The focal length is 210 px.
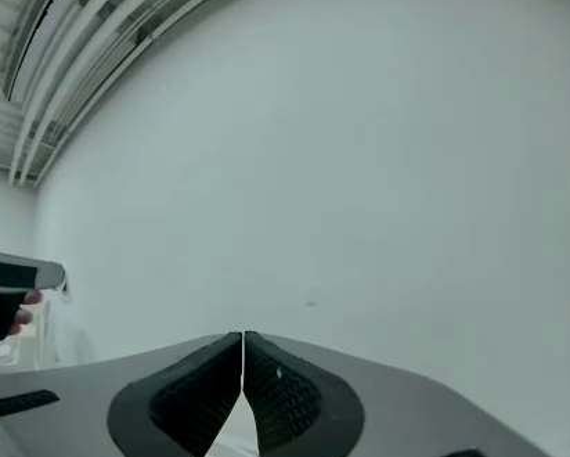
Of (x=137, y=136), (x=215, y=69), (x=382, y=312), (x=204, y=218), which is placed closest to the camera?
(x=382, y=312)

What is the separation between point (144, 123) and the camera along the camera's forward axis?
793mm

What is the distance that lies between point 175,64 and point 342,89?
2.903 ft

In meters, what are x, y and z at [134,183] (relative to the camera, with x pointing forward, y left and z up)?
(0.741, 0.638, 0.202)

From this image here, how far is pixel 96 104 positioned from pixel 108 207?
1.216 m

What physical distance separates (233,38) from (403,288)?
1054mm

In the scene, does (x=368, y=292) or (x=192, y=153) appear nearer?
(x=368, y=292)

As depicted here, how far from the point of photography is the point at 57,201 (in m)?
1.165

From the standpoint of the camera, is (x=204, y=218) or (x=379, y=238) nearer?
(x=379, y=238)

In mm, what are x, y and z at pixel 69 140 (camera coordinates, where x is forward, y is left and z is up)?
(1276, 2033, 898)

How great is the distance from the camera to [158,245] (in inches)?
24.86

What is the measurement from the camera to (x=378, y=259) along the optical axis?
420 mm

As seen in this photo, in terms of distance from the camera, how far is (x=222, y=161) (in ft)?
1.937

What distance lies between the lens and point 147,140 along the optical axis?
2.491 ft

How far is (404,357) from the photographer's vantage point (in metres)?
0.367

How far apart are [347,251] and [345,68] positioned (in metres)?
0.491

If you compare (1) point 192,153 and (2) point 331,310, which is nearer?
(2) point 331,310

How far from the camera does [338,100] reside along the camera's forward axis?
0.499m

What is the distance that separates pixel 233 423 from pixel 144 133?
3.857 ft

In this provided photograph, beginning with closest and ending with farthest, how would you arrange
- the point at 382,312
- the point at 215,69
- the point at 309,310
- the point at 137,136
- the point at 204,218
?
the point at 382,312 < the point at 309,310 < the point at 204,218 < the point at 215,69 < the point at 137,136

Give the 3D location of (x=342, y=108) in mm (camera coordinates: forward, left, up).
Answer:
(492, -153, 298)

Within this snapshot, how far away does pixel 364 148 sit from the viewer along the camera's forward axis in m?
0.462

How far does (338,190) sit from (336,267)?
0.555ft
